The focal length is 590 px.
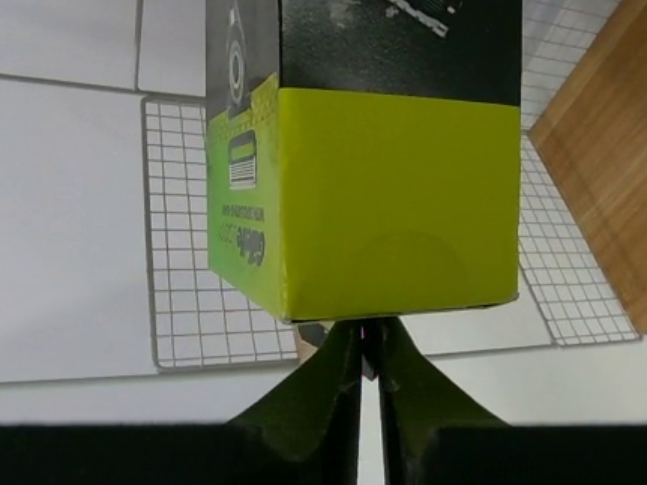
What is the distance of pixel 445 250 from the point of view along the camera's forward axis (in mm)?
116

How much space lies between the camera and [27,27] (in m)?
0.426

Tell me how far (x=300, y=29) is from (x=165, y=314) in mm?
213

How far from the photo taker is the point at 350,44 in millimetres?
112

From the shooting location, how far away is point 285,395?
0.091 meters

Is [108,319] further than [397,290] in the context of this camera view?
Yes

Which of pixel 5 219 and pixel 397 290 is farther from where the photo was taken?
pixel 5 219

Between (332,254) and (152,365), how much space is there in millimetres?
193

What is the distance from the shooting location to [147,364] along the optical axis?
0.912 feet

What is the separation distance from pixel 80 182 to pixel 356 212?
0.856 ft

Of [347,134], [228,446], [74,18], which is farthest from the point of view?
[74,18]

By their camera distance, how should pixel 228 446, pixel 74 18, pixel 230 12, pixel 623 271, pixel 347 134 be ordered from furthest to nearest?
pixel 74 18
pixel 623 271
pixel 230 12
pixel 347 134
pixel 228 446

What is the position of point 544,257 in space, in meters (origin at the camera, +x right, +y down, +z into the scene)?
(0.154, 0.011, 0.397)

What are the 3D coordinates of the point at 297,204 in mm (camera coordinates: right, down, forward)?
(-5, -7, 111)

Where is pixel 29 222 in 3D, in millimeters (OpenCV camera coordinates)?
(-147, -10, 306)

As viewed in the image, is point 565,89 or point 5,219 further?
point 565,89

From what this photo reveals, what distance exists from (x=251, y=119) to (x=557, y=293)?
308mm

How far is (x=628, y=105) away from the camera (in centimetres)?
37.9

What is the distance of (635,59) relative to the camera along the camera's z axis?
0.373 meters

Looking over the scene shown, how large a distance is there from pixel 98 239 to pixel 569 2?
0.373m

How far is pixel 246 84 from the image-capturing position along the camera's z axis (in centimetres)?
13.6

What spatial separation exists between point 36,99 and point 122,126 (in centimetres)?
4.9

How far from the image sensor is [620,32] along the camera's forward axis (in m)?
0.385
